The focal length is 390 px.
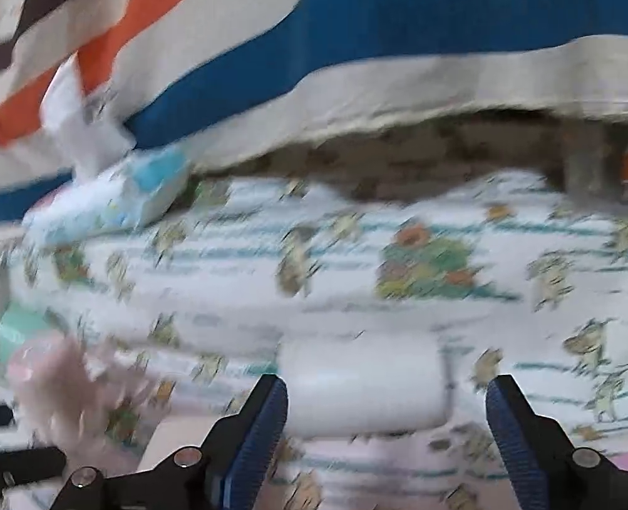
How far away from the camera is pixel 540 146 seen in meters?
0.36

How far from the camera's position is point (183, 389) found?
1.147 ft

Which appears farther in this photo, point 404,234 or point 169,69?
point 169,69

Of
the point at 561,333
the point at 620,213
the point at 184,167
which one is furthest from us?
the point at 184,167

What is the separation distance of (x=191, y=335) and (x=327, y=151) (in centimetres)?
24.9

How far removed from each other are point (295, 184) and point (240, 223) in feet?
0.31

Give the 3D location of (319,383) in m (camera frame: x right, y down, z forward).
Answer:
(0.002, 0.082, 0.239)

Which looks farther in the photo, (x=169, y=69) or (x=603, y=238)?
(x=169, y=69)

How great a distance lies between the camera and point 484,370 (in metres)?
0.30

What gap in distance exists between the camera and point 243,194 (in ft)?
1.33

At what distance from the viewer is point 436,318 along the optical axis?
28.3 centimetres

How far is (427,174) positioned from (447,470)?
0.871ft

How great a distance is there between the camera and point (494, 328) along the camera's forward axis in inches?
11.04

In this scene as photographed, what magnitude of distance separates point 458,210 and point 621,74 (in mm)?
158

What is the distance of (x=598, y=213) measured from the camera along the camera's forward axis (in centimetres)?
23.6

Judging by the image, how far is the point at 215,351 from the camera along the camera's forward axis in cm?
36.4

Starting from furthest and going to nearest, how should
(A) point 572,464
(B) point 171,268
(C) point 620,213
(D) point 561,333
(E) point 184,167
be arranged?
(E) point 184,167 > (B) point 171,268 > (D) point 561,333 > (C) point 620,213 > (A) point 572,464

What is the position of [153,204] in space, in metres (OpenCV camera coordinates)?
(-0.162, -0.051, 0.360)

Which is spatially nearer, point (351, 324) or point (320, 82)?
point (320, 82)

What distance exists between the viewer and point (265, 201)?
15.22 inches

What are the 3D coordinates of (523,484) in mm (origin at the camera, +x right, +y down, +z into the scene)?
(43, 50, 63)

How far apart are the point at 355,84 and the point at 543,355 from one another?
265 mm

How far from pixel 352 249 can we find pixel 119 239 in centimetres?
23.8
